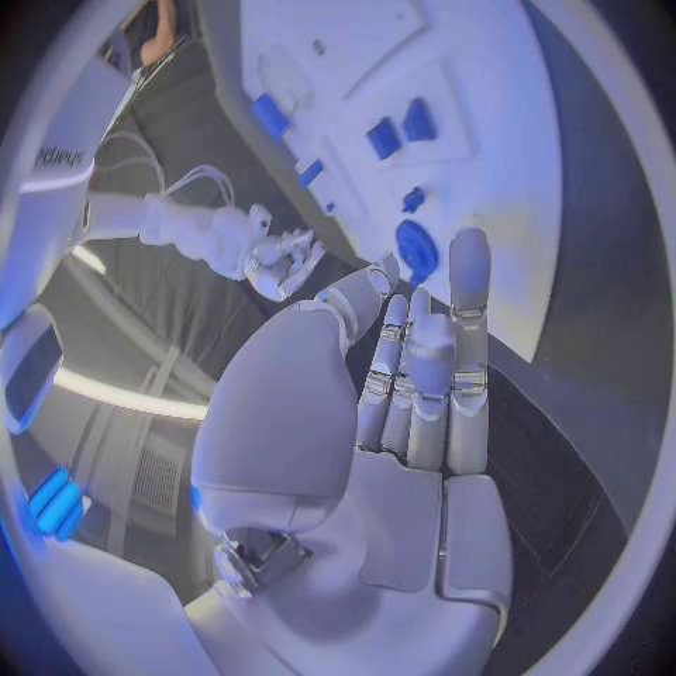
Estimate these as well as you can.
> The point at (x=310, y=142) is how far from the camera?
22.6 centimetres
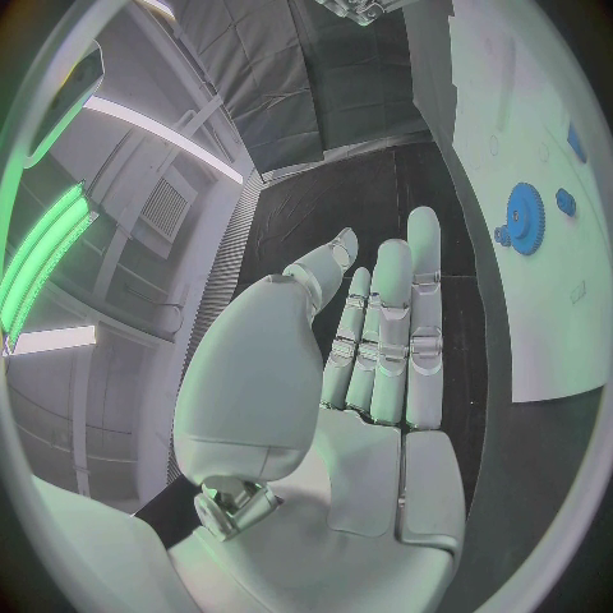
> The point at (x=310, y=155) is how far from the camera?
113.9 centimetres
